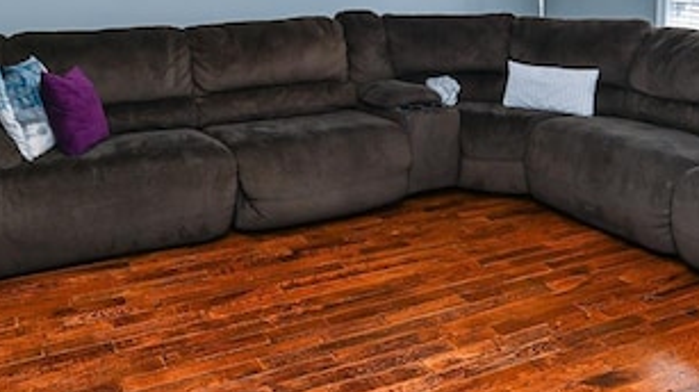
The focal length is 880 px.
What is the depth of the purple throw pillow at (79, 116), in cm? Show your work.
Opposite edges: (50, 70), (76, 155)
Real size ≈ 38.9 cm
Apparent size = √((76 − 50)² + (155 − 70)²) = 89 px
Depth = focal length × real size / apparent size = 880 × 38.9 / 89 = 384.6 cm
